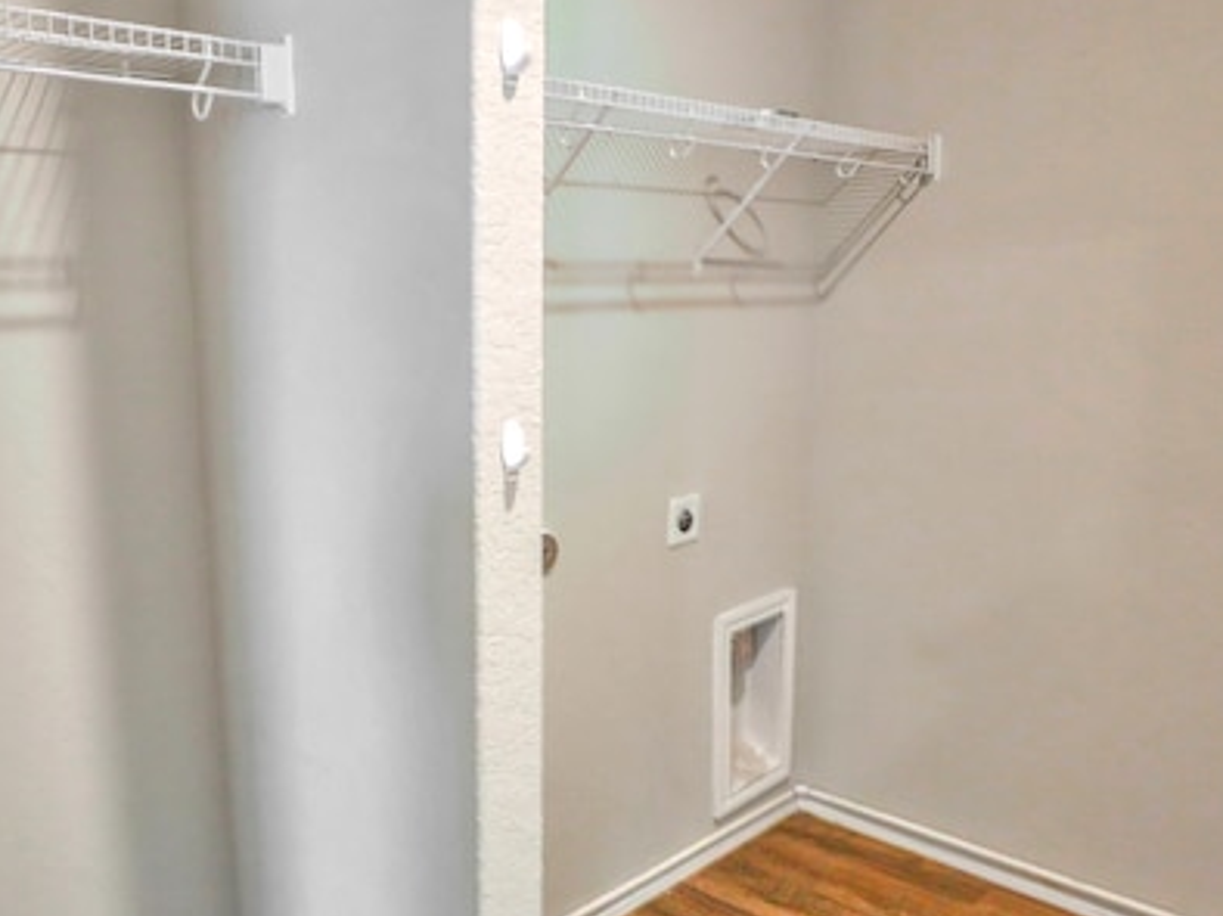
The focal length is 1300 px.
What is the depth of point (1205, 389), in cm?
210.5
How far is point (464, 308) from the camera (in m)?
1.368
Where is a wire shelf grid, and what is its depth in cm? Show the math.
Location: (724, 175)
Endpoints: (544, 163), (911, 200)
Apparent size = sqrt((911 - 544)**2 + (200 - 163)**2) = 369 px
Actual size ~ 65.5 cm
Distance = focal length * actual size / apparent size = 1300 * 65.5 / 369 = 230.8 cm
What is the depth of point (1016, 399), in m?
2.320
